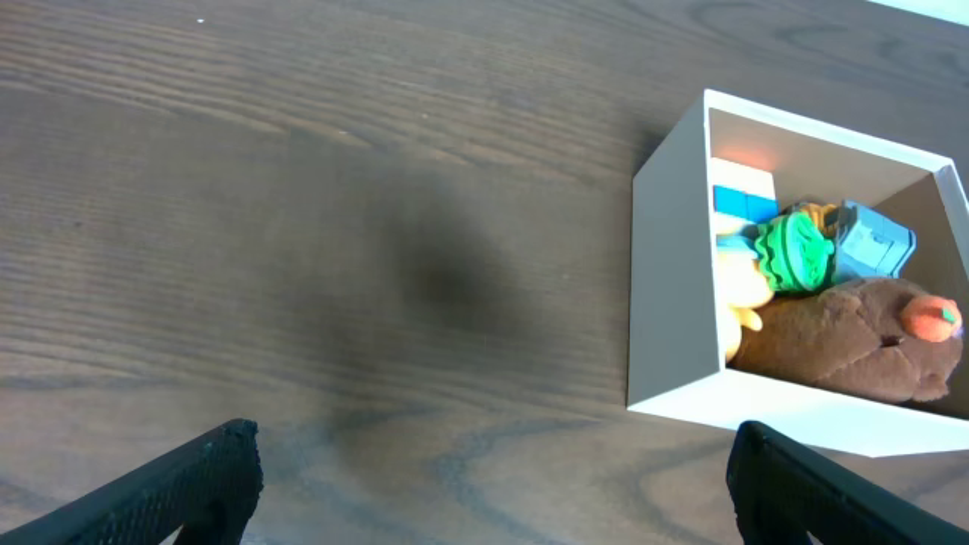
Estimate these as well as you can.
1. Camera view: the green round toy at pixel (795, 250) left or right of the gripper?
right
2. Question for the scene: gripper goes 80 mm ahead in its facing direction — is the brown plush toy at pixel (863, 341) still beyond it? Write 1 for yes and 0 for no.
1
3. The brown plush toy at pixel (863, 341) is on the left or the right of the end effector?
right
